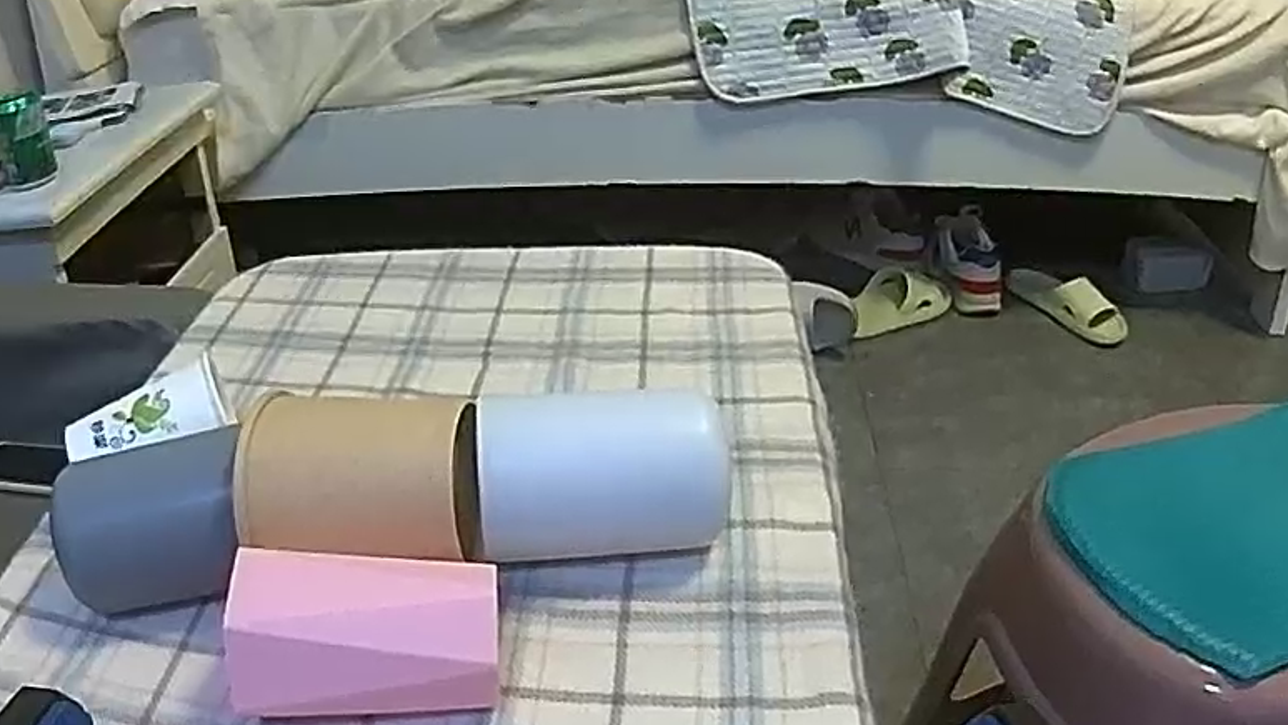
The estimated width of the white paper cup at x=572, y=469 is 0.07 metres.
